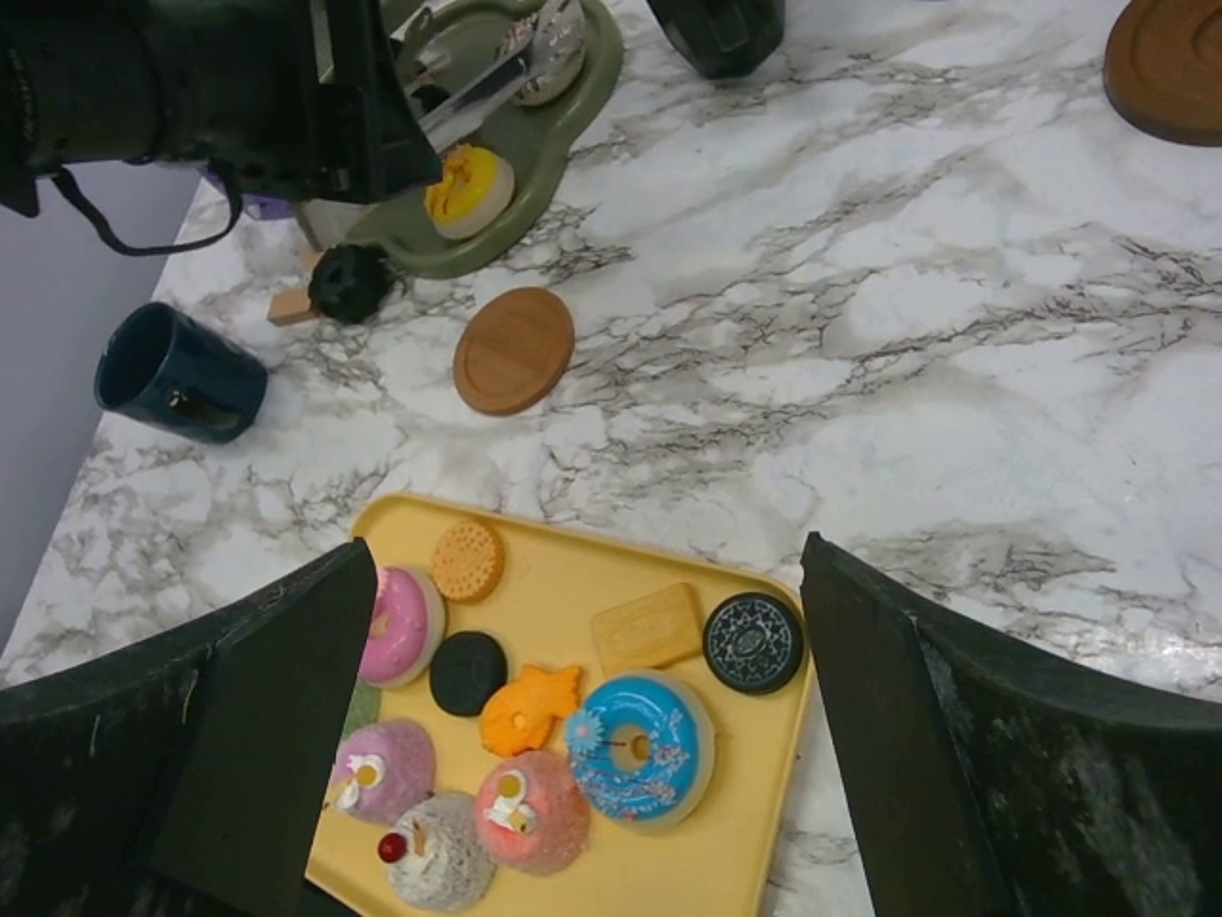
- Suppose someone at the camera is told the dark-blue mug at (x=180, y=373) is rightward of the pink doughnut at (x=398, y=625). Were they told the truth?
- no
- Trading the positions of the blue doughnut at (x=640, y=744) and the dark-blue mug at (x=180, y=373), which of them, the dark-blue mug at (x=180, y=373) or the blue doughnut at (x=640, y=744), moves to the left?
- the blue doughnut
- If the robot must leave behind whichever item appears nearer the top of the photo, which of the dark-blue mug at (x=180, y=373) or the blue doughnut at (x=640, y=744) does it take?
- the blue doughnut
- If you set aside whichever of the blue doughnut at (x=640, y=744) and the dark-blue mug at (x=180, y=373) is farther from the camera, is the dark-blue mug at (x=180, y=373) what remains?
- no
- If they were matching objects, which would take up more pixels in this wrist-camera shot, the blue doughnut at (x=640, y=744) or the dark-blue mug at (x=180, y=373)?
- the blue doughnut
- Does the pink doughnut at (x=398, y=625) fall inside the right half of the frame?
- no
